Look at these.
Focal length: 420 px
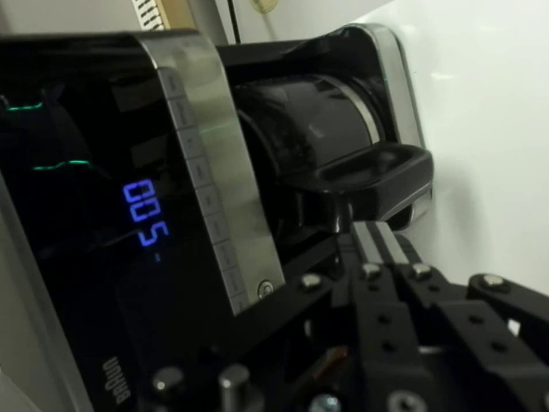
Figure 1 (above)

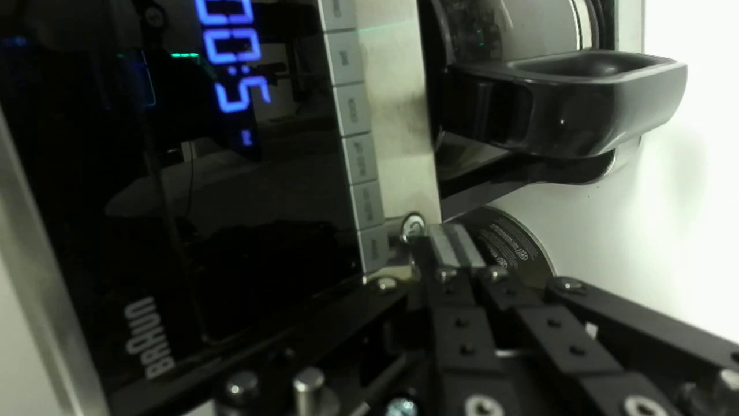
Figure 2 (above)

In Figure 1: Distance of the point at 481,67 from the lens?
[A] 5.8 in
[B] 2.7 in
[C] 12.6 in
C
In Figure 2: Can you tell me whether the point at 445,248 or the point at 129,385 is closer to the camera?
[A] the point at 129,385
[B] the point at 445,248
A
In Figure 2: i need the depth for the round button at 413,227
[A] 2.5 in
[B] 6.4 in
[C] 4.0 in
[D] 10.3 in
B
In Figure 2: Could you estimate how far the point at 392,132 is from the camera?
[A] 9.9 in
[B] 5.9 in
B
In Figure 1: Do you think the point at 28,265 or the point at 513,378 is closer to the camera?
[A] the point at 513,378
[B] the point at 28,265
A
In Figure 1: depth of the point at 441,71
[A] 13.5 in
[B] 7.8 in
A
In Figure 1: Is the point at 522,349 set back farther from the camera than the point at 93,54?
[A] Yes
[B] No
B
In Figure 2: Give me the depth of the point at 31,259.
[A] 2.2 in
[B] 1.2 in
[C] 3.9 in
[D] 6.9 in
C
